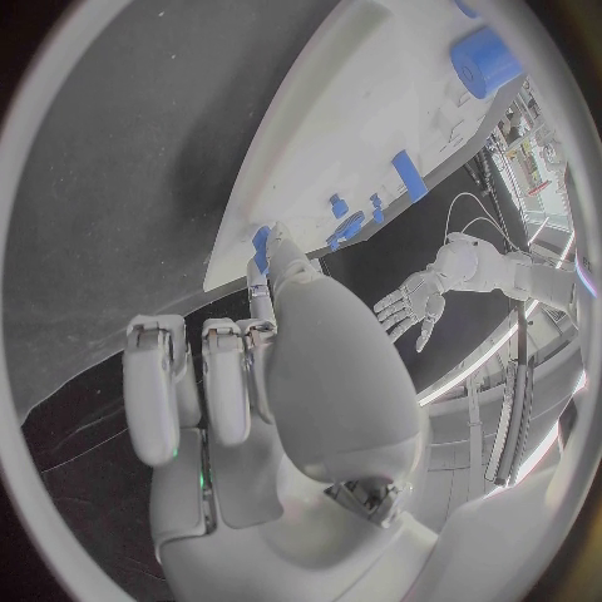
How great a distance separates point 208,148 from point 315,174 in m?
0.063

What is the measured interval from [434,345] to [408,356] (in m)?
0.216

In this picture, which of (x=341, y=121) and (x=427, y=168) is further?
(x=427, y=168)

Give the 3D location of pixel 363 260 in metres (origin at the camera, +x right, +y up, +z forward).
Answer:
(0.450, 0.217, 1.066)

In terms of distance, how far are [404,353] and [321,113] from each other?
134.1cm

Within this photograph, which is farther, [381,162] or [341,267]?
[341,267]

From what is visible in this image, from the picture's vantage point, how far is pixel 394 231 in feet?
2.978

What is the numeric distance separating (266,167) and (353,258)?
43.78 inches

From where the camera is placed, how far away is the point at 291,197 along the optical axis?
106mm

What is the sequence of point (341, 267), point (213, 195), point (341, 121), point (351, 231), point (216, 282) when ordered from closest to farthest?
point (341, 121), point (213, 195), point (216, 282), point (351, 231), point (341, 267)

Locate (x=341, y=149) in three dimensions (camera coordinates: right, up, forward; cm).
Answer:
(2.7, 7.1, 8.2)

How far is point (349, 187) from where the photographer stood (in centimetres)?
13.7

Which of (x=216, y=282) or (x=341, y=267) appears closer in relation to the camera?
(x=216, y=282)

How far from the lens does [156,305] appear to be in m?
0.139

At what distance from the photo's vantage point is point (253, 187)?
8.4cm

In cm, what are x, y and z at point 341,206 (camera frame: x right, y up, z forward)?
(3.8, 6.2, 12.7)

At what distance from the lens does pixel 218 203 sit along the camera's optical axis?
0.313 feet

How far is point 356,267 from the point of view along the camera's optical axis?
3.596ft

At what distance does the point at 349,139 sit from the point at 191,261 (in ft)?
0.447

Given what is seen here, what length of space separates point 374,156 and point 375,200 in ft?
0.482

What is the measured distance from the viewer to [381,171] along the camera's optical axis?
0.133 m

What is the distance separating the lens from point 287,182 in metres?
0.089

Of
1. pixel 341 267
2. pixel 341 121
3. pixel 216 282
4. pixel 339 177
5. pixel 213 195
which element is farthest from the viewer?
pixel 341 267
